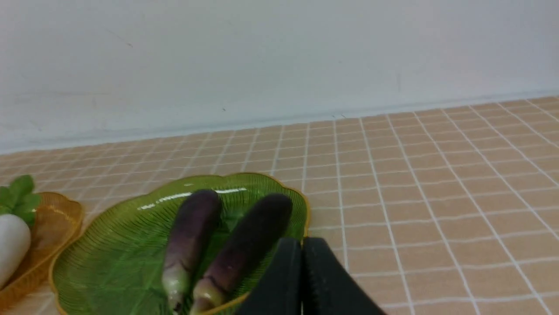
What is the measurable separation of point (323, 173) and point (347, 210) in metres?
0.106

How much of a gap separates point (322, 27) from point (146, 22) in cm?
31.6

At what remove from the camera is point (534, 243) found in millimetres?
370

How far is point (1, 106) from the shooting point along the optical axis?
2.687 feet

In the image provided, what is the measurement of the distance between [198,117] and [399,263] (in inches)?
21.70

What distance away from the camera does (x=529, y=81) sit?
718 millimetres

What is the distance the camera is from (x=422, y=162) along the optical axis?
0.547 m

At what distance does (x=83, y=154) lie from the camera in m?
0.772

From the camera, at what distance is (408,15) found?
678mm

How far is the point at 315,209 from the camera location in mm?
475

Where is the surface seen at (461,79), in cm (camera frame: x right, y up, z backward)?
(31.7, 15.5, -72.7)

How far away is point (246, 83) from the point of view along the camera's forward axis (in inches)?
29.96

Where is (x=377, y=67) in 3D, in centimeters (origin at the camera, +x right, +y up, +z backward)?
(16.3, 17.9, -72.7)

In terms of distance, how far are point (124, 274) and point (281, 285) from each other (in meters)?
0.374

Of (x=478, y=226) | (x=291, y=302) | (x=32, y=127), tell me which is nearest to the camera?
(x=291, y=302)

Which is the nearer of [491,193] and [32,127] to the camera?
[491,193]

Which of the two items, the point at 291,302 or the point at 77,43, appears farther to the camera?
the point at 77,43
